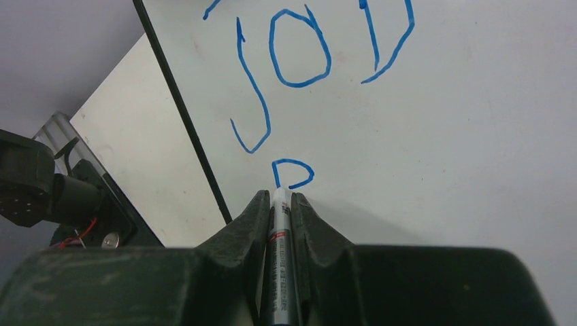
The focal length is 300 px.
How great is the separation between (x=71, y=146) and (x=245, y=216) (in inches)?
18.03

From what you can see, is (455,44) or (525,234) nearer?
(455,44)

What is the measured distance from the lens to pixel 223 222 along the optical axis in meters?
0.334

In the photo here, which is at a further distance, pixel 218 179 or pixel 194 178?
pixel 194 178

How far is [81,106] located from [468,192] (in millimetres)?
645

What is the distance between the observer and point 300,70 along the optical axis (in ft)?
0.528

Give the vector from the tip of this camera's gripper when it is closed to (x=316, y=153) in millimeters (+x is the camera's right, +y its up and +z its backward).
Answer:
(21, 24, -25)

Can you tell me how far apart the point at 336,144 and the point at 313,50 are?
0.173 feet

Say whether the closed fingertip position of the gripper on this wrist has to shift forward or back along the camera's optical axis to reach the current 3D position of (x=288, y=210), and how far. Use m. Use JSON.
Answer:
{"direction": "back", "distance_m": 0.021}

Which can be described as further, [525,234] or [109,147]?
[109,147]

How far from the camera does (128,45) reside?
2.019 feet

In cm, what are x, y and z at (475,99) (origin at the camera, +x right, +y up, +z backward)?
(9.4, 3.1, -14.6)

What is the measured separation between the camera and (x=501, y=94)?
0.142m

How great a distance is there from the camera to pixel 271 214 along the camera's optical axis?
12.2 centimetres

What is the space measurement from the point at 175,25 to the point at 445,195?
0.592 ft

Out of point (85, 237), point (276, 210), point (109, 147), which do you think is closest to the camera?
point (276, 210)

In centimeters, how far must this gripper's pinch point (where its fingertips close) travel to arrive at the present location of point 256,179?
4.4

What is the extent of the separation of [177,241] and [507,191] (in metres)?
0.322

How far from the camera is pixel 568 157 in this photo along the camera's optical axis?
0.144m

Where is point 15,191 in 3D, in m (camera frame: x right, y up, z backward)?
(-0.286, -0.031, -0.309)

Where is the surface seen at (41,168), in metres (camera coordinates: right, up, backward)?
(-0.281, -0.006, -0.336)

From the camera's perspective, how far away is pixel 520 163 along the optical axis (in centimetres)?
15.0

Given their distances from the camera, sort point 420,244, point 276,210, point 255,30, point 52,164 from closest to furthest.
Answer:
point 276,210 → point 255,30 → point 420,244 → point 52,164

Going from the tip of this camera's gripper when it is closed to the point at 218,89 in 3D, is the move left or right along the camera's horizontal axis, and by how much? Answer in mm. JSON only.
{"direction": "left", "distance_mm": 37}

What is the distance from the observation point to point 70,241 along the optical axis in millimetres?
410

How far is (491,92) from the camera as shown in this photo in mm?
143

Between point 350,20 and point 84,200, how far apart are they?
40.7cm
